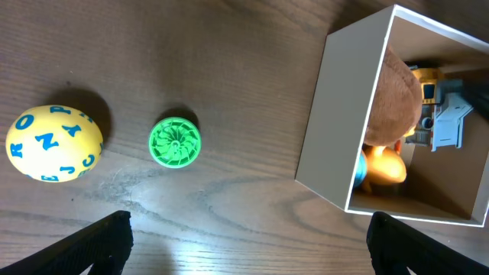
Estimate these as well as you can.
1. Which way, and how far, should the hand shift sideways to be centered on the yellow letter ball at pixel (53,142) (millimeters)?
145 mm to the left.
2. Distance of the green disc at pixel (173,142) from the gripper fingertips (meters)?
About 0.170 m.
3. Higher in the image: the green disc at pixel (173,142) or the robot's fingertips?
The green disc at pixel (173,142).
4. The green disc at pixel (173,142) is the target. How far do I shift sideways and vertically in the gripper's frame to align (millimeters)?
72 mm to the left and 40 mm down.
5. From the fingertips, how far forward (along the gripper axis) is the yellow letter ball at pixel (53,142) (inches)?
About 3.7 in.
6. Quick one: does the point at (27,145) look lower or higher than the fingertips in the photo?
Higher.
